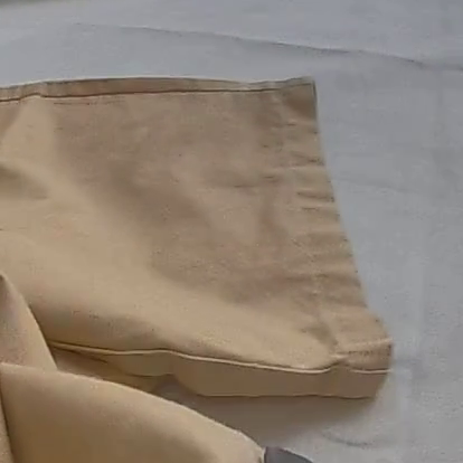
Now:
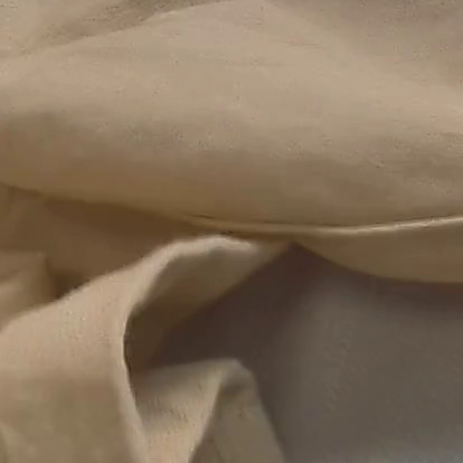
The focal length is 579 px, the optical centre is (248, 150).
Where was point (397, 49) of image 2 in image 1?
[130, 241]
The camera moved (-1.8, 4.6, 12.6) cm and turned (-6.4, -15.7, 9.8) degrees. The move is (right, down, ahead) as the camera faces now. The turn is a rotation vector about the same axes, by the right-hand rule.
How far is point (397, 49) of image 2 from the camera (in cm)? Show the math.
In image 1: (130, 241)
Lens distortion: small
Corrected for the turn = (130, 241) rotated by (6.4, 15.7, -9.8) degrees = (301, 179)
Disparity in y = 179 − 49 = 130 px
Pixels from centre = 179 − 150 = 29 px
Depth = (focal length × move down − pixels from centre × move ahead) / disparity = (579 × 4.6 − 29 × 12.6) / 130 = (2663.4 − 365.4) / 130 = 2298 / 130 = 17.7 cm
